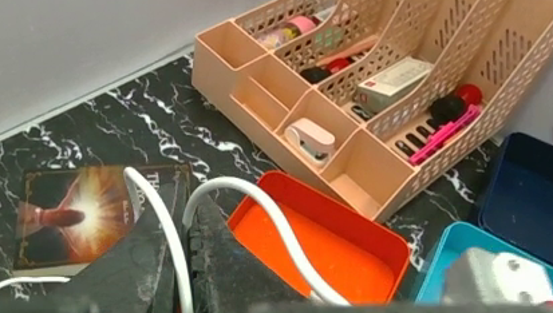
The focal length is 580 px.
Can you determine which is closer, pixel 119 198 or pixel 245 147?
pixel 119 198

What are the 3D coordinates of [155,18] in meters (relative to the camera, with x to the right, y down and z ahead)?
(-0.174, -0.200, 0.812)

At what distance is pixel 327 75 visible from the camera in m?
0.85

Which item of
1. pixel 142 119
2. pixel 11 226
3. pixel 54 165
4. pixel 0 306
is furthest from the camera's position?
pixel 142 119

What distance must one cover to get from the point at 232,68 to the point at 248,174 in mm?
137

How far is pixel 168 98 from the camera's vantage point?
805mm

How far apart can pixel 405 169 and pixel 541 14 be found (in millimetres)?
271

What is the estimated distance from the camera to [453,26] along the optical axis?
2.801ft

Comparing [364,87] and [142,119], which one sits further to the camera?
[364,87]

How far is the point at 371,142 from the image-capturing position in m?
0.71

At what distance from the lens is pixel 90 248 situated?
62.3 centimetres

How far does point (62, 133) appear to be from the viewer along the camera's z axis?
0.73 meters

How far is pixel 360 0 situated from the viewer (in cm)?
87.1

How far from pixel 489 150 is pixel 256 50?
0.35 metres

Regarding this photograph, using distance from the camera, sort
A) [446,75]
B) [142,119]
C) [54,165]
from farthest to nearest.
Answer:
[446,75] → [142,119] → [54,165]

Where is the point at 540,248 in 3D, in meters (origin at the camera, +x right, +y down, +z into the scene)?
(0.314, 0.109, 0.756)

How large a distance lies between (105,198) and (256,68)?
0.26 meters

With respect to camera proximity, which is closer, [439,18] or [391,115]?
[391,115]

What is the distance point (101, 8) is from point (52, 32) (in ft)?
0.24

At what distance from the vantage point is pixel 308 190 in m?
0.68

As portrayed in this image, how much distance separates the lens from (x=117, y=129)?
75.2cm

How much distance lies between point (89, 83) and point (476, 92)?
0.55 m

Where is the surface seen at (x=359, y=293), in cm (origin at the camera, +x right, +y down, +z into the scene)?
(8.8, 15.0, 66.6)
